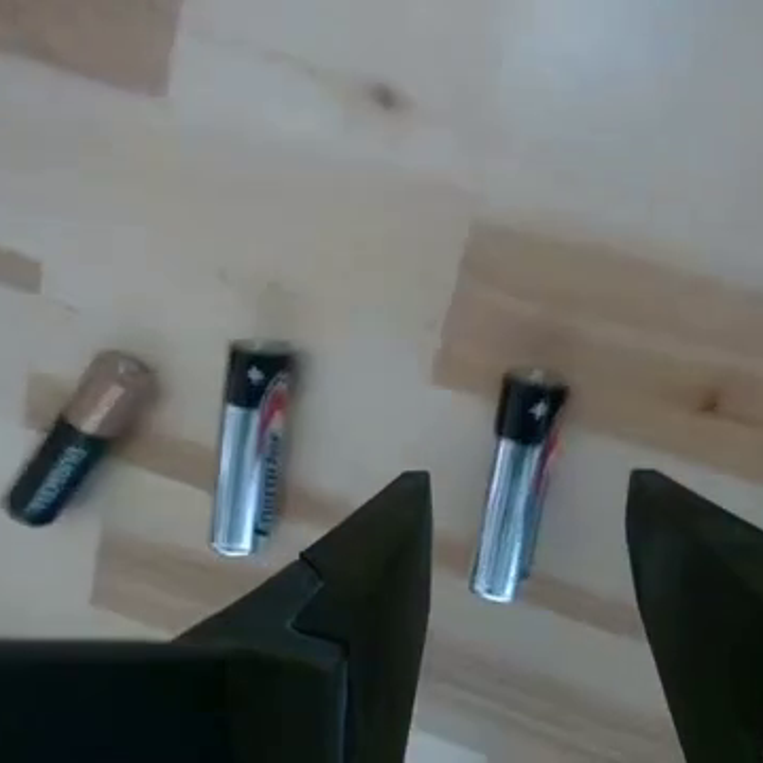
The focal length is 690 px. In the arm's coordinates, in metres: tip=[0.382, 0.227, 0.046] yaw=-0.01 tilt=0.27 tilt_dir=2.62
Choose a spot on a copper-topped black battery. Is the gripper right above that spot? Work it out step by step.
Copper-topped black battery: at (83, 433)
Where the gripper would land: (552, 438)
Error right in the picture ≈ -0.110 m
Error up in the picture ≈ -0.004 m
Picture right, in the arm's axes = (cos(yaw), sin(yaw)) = (cos(-0.01), sin(-0.01)) = (1.000, -0.010)
Picture up, in the arm's axes = (-sin(yaw), cos(yaw)) = (0.010, 1.000)
Move = error right × picture right + error up × picture up = -0.110 × (1.000, -0.010) + (-0.004) × (0.010, 1.000) = (-0.110, -0.003) m
Goal = tip + move = (0.382, 0.227) + (-0.110, -0.003) = (0.272, 0.224) m
Distance to move = √((-0.110)² + (-0.003)²) = 0.110 m
Lined up (within 0.02 m)? 0.110 ≥ 0.02, so no
